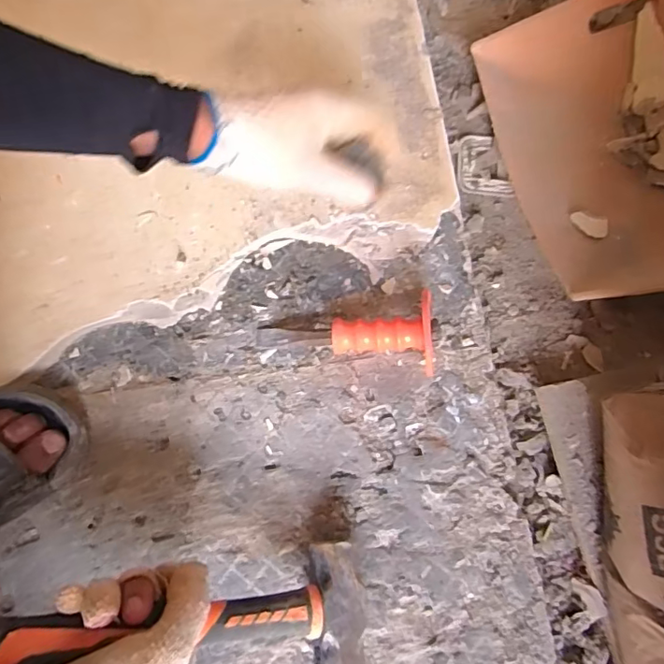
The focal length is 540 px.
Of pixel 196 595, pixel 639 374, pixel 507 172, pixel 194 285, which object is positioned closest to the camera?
pixel 196 595

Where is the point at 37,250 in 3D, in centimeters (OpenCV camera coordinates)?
(-30.1, -8.4, 55.1)

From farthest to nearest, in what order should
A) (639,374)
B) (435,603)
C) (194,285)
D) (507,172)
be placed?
(507,172)
(639,374)
(194,285)
(435,603)

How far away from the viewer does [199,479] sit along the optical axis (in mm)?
498

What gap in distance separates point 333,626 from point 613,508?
0.909 ft

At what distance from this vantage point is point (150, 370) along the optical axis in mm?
527

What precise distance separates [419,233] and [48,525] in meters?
0.45

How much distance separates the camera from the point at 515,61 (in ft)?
2.27

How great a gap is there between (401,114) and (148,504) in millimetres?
484

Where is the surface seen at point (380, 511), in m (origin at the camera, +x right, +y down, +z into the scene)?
(0.044, 0.163, 0.490)

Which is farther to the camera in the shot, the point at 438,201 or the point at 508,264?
the point at 508,264

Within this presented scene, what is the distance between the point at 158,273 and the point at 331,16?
0.38 metres

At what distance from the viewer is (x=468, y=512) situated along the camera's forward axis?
19.29 inches

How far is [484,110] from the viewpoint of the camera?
70.4 centimetres

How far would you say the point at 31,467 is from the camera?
1.539 feet

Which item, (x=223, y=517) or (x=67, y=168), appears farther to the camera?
(x=67, y=168)

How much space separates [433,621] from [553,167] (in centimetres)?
55.0

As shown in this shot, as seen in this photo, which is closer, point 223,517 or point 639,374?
point 223,517

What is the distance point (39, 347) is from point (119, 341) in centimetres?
7.3

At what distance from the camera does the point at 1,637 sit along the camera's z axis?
332 mm

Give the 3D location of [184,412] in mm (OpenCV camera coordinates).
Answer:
(-141, 77, 513)

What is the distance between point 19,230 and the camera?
1.827 feet

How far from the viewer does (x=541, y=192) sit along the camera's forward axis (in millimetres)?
685
